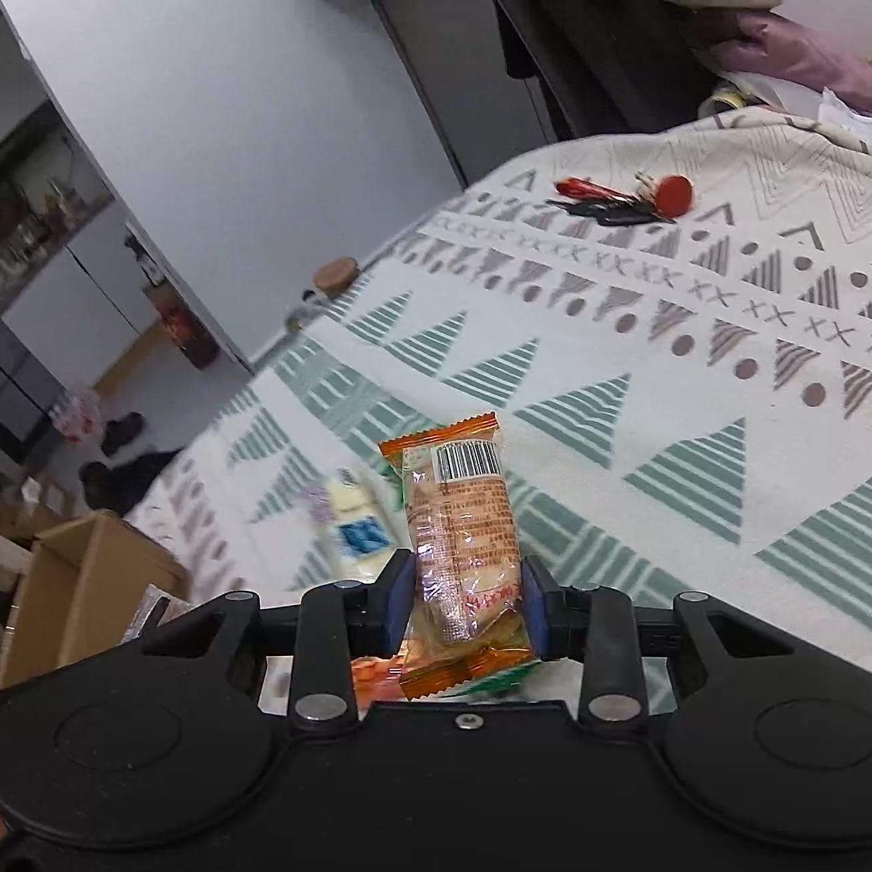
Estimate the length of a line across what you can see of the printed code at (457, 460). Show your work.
Physical span ≈ 2.1 cm
Endpoints: (433, 464), (497, 455)
Span in pixels = √((497 - 433)² + (464 - 455)²) = 65 px
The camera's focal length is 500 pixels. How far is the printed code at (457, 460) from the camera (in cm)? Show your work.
Depth = focal length × physical span / span in pixels = 500 × 2.1 / 65 = 16.2 cm
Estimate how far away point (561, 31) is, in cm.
48.5
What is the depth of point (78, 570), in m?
0.366
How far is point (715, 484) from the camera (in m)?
0.232
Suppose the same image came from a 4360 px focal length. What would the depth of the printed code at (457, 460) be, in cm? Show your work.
Depth = focal length × physical span / span in pixels = 4360 × 2.1 / 65 = 140.9 cm
